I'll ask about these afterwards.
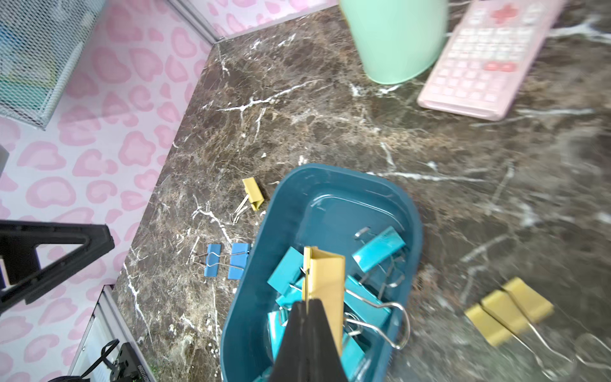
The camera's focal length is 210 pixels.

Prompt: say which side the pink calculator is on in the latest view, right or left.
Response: right

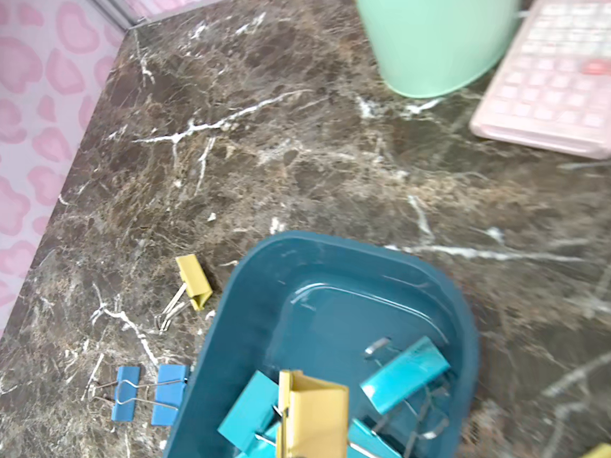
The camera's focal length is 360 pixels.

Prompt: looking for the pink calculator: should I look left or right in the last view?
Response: right

